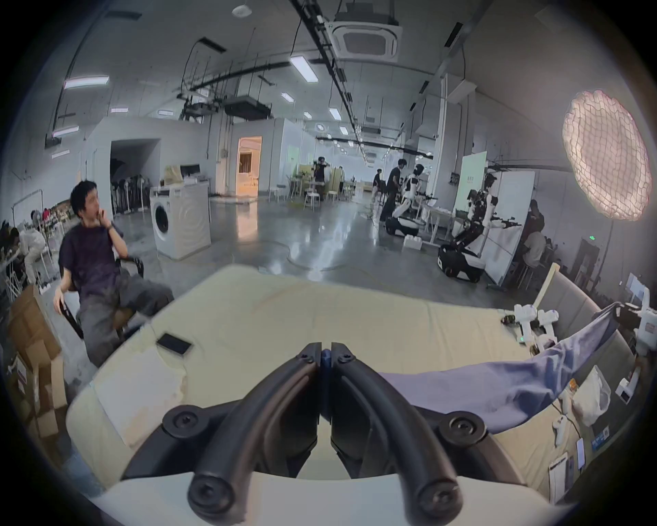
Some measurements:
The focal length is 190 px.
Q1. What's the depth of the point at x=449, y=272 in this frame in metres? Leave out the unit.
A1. 2.31

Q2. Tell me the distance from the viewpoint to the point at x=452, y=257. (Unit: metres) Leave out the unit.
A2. 2.25

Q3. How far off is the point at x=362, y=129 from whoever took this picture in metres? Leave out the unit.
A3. 6.02

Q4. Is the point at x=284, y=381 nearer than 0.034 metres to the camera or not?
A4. no

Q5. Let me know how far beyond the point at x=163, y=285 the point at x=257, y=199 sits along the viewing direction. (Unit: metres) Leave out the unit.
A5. 5.04

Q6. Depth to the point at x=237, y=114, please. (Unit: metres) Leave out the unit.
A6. 4.72

